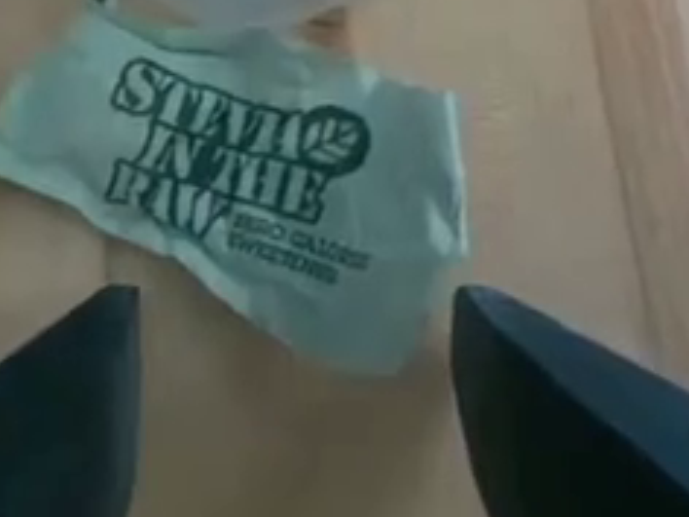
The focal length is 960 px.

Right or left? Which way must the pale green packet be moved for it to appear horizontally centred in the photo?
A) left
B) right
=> B
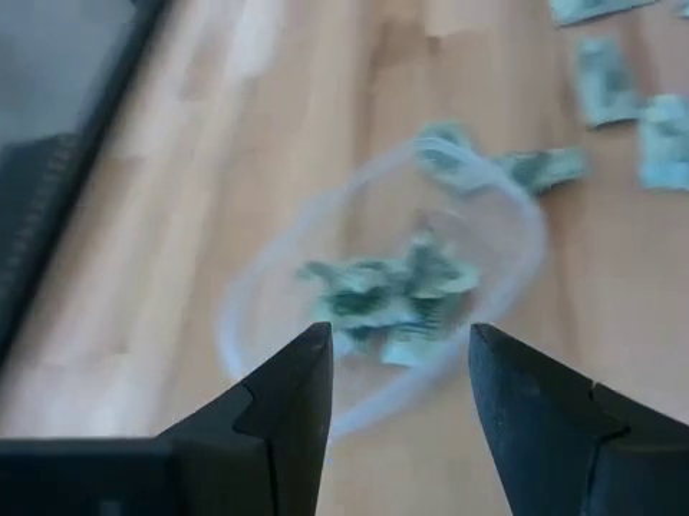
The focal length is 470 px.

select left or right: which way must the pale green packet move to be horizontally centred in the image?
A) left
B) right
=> A
